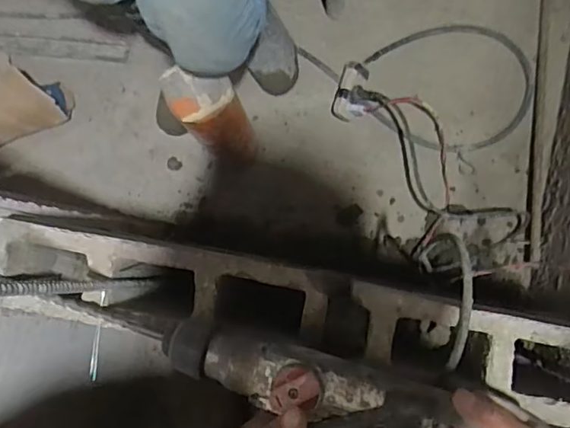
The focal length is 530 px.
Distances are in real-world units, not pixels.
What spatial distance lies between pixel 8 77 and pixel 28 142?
0.159 metres

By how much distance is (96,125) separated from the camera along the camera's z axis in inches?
50.54

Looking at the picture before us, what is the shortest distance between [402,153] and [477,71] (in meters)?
0.250

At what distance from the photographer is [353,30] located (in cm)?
118.8

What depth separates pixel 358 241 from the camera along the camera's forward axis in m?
1.171

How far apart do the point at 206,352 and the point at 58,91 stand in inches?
41.56

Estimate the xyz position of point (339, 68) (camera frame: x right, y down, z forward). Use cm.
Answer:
(12.3, -33.4, 123.0)

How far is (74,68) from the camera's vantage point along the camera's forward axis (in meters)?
1.302

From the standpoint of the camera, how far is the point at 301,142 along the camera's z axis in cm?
121.4

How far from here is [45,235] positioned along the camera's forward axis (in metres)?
0.561

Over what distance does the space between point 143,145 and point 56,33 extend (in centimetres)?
38.2

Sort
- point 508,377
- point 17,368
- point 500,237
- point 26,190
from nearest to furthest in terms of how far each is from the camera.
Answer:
point 508,377, point 17,368, point 500,237, point 26,190

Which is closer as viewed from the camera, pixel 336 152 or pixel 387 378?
pixel 387 378

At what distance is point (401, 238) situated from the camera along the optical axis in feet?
3.849

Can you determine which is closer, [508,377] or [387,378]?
[387,378]

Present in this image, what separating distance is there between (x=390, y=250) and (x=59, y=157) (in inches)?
31.91

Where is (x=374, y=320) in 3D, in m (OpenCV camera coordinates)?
(0.089, 0.106, 0.537)

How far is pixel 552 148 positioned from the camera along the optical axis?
1128mm

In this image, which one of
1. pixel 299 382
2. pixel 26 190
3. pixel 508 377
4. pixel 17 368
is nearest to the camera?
pixel 299 382

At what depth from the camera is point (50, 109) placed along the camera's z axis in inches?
48.12

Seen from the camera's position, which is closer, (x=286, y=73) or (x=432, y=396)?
(x=432, y=396)

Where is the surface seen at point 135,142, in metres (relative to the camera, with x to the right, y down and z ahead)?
(-0.356, -0.171, 1.265)

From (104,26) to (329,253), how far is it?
78.6 cm
